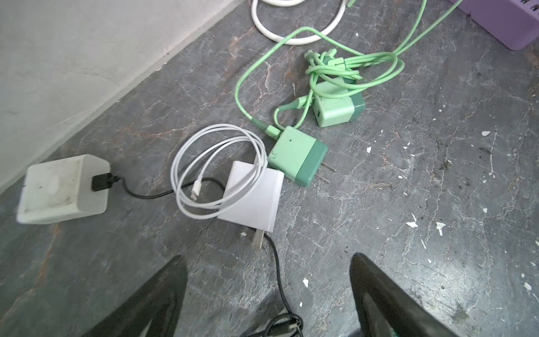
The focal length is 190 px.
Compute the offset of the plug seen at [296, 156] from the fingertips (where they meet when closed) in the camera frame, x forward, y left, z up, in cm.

(8.2, -2.6, 5.4)

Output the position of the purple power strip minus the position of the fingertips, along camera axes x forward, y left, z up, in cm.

(13.3, -26.7, 21.3)

